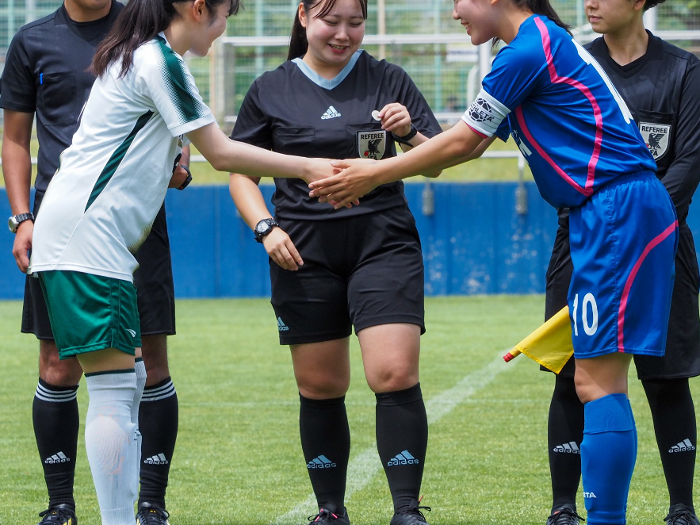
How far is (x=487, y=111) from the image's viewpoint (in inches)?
317

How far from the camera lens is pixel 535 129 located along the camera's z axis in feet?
26.5

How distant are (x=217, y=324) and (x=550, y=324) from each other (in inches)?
712

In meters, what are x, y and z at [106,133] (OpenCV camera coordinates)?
(-0.75, -0.39, 8.13)

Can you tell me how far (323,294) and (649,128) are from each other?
4.16 ft

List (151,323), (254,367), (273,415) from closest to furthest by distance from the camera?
(151,323)
(273,415)
(254,367)

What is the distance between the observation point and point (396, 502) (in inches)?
359

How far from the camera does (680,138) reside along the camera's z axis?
9.13 m

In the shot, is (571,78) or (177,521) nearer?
(571,78)

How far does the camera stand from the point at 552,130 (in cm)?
804

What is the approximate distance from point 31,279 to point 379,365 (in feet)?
4.36

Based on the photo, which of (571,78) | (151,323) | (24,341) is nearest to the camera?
(571,78)

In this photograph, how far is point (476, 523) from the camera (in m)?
9.61

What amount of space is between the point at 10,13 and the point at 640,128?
37.3m

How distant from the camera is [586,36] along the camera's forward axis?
1732 inches

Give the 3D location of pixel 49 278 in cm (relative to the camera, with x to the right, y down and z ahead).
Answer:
(-92, 5, 814)

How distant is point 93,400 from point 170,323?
130cm

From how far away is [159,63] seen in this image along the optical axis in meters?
8.02

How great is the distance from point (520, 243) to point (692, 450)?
2361 cm

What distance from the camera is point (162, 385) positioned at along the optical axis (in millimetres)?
9757

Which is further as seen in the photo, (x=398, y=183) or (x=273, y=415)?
(x=273, y=415)

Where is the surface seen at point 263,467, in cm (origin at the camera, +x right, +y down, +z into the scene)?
(-40, 94, 1223)

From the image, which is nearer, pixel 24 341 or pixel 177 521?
pixel 177 521
